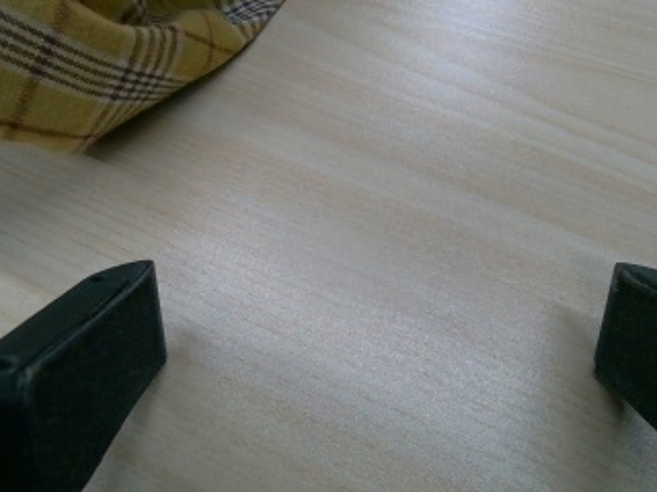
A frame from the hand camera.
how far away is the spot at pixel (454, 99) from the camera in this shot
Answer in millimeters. 132 millimeters.
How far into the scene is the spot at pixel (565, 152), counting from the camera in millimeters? 124 millimeters.
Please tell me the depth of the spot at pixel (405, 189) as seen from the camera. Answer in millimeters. 118 millimeters.
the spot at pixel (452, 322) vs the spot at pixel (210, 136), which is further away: The spot at pixel (210, 136).
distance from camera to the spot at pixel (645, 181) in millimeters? 120 millimeters.
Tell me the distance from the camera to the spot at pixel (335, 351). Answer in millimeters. 100 millimeters.
